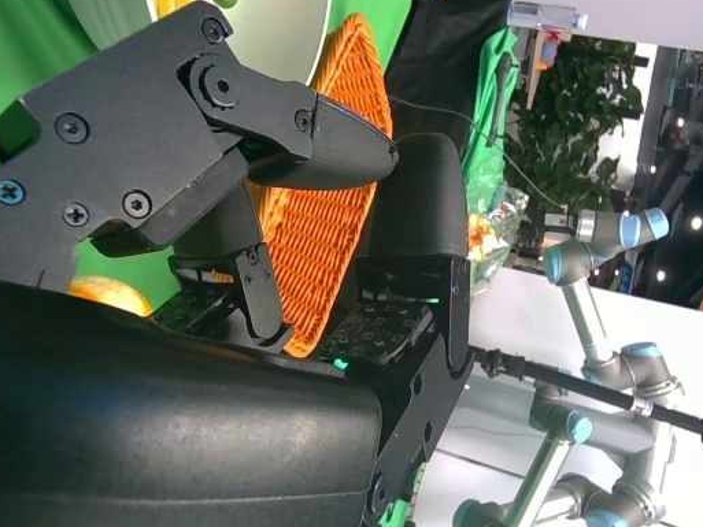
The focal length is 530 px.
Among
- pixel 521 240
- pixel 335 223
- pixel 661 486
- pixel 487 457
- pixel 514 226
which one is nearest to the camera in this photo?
pixel 335 223

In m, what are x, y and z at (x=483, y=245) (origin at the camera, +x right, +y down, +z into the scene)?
(0.270, -0.036, 1.075)

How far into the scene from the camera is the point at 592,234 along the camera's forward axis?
1.193m

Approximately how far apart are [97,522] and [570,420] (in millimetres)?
1473

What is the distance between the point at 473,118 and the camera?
110.4 centimetres

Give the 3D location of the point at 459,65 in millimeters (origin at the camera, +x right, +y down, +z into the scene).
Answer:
(239, -438, 1164)

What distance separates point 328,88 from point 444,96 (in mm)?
768

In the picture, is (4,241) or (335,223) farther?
(335,223)

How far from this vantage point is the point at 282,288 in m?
0.542

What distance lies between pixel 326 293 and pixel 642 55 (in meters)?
5.205

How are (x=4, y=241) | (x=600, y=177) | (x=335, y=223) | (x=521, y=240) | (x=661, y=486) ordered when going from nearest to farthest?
(x=4, y=241) → (x=335, y=223) → (x=521, y=240) → (x=661, y=486) → (x=600, y=177)

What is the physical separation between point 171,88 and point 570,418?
57.44 inches

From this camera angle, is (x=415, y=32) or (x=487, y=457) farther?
(x=487, y=457)

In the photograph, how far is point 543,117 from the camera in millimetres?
4452

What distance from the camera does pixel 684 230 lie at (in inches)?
232.05

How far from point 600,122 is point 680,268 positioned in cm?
271.5

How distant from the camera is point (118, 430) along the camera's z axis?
6.7 cm

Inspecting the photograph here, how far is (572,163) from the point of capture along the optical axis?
14.520ft

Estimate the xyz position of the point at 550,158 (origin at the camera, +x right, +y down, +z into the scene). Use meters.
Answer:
(1.691, -0.898, 4.427)

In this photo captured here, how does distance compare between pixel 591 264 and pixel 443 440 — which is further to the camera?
pixel 443 440

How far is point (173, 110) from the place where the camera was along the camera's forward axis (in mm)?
105

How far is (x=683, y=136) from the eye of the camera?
567.9 cm

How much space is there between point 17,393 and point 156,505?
22 millimetres
